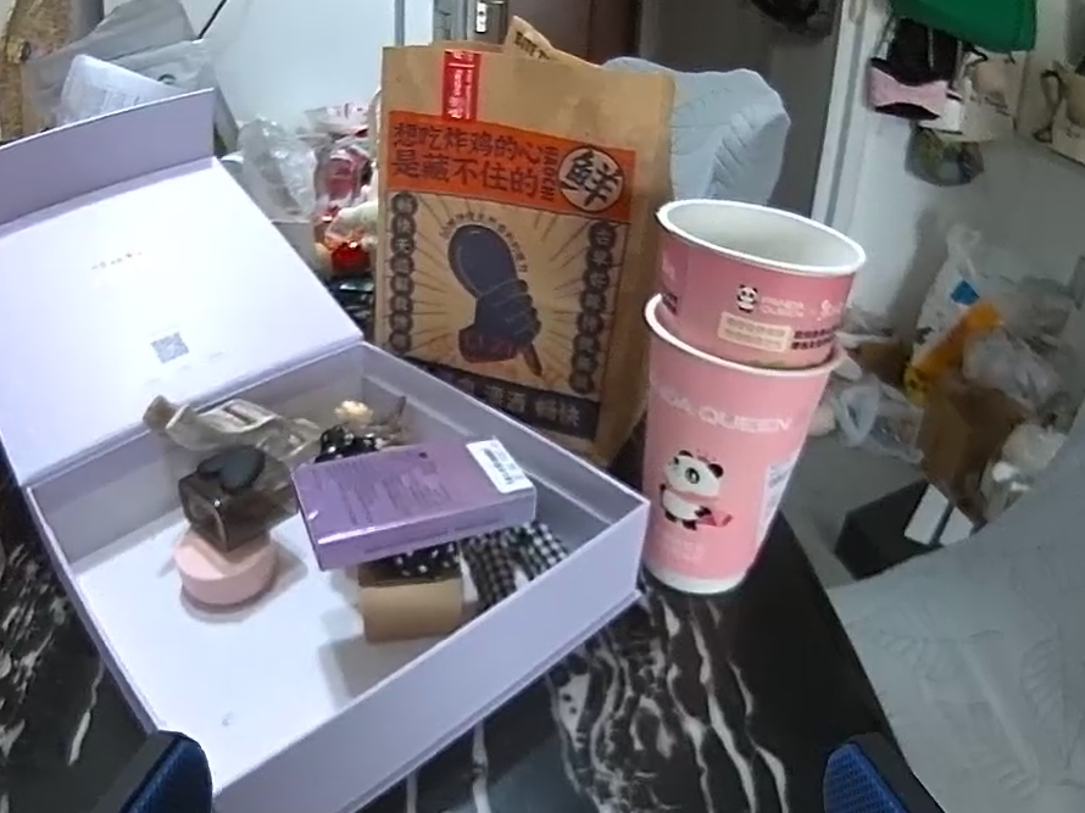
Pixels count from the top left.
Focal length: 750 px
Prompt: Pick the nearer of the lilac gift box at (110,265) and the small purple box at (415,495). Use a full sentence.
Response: Of the small purple box at (415,495) and the lilac gift box at (110,265), the one nearer the lens is the small purple box.

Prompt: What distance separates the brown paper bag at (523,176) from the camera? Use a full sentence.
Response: From the viewpoint of this photo, the brown paper bag at (523,176) is 13.9 in away.

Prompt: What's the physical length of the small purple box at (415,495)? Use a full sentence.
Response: Along its longest axis, the small purple box at (415,495) measures 3.5 in.

